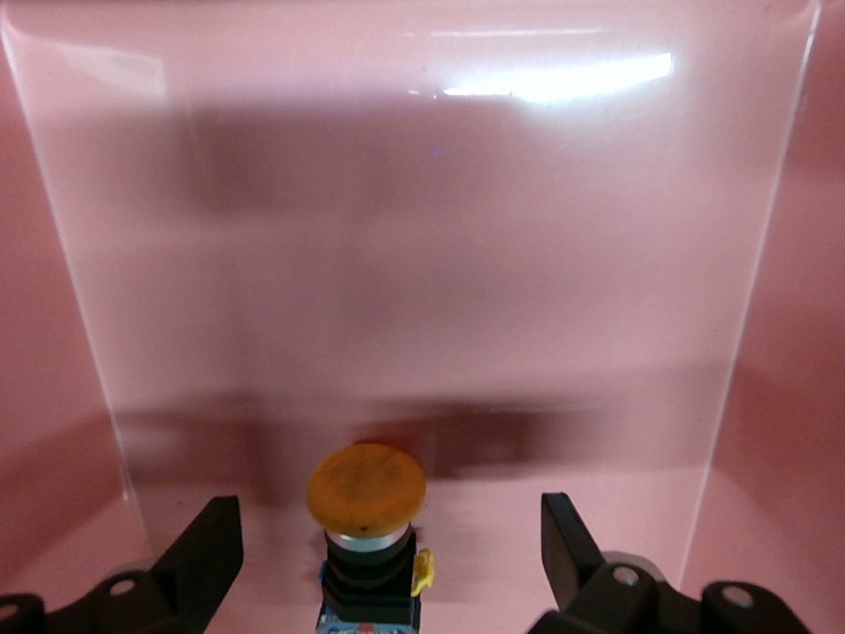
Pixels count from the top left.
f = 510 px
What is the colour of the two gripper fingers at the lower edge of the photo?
The gripper fingers are black.
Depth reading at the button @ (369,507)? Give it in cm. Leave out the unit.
16.1
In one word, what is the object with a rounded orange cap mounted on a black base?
Button
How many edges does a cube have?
Twelve edges.
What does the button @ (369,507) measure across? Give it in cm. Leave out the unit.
3.9
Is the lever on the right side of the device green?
No, it is yellow.
